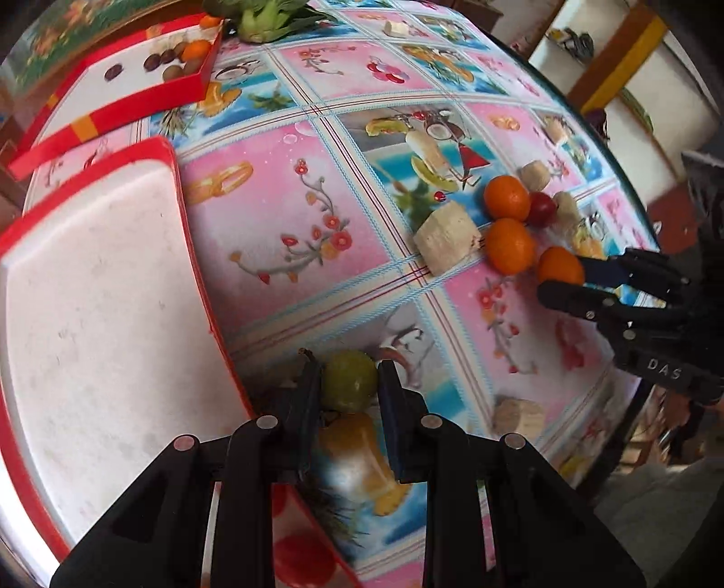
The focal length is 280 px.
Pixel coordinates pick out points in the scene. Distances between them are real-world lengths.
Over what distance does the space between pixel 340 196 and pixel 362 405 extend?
11.9cm

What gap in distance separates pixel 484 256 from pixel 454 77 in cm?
24.5

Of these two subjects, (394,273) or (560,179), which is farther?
(560,179)

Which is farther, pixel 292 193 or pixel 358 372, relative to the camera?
pixel 292 193

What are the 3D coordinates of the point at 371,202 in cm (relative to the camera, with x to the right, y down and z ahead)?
(1.4, -5.8, 16.5)

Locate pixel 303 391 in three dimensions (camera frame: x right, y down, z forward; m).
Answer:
(-0.016, 0.033, 0.093)

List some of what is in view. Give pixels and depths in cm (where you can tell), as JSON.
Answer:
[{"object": "white floor", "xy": [91, 290]}, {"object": "glossy pink-and-blue fruit-print tablecloth", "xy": [294, 217], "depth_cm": 15.6}, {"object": "small green round fruit", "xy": [349, 380], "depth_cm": 11.0}]

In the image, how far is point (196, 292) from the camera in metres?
0.132

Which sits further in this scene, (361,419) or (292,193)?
(292,193)

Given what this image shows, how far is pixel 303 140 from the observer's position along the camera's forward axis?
172 millimetres

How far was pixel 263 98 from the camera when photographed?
0.181 metres

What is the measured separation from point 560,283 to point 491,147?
0.149 m

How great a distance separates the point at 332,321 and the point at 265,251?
0.053 meters

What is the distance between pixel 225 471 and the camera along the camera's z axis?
0.054 m

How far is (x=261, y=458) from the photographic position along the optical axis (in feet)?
0.200

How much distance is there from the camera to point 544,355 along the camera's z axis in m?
0.155

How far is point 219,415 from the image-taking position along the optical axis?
0.384 feet

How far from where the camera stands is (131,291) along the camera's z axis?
0.404 ft
